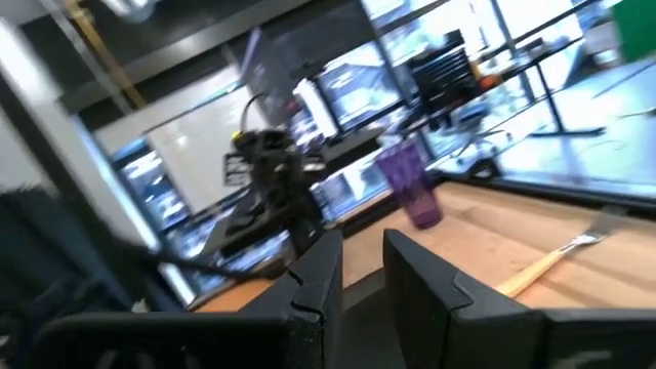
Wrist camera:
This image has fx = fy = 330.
**Find the distance between point (537, 119) and the camera. A rough figure will do.**
about 3.4m

**How far does point (196, 27) sit from point (593, 73)? A rough figure will do.**
about 4.7m

**Range to point (117, 164)? A rough figure will do.**
about 3.4m

**I need to know which of point (196, 27) and point (238, 220) is farther from the camera.**
point (196, 27)

**Where along the depth axis is point (593, 73), counting from the camera? A rough figure will do.**
about 4.1m

**Please determine how far apart point (193, 135) and point (238, 220) are. A rough figure will do.**
about 2.6m

**Point (628, 302) is less than 0.14m from camera, true?**
no

